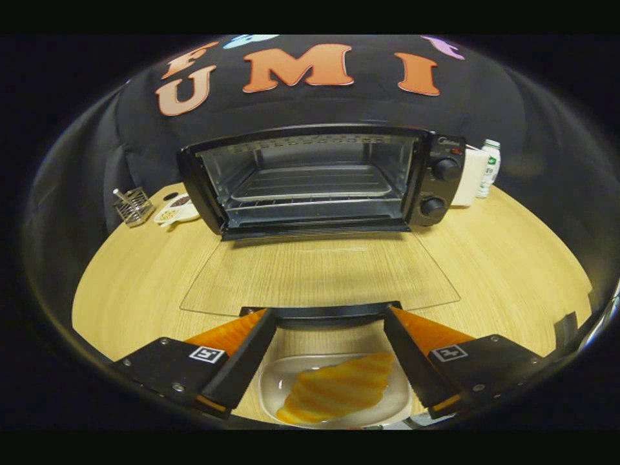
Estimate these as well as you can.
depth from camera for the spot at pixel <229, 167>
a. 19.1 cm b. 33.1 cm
b
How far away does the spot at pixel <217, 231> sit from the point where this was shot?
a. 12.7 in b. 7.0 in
a
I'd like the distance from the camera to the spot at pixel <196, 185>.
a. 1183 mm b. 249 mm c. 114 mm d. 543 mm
b
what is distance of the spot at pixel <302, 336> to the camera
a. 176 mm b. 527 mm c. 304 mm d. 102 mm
a
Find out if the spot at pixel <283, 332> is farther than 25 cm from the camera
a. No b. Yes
a
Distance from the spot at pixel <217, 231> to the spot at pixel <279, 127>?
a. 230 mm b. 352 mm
a
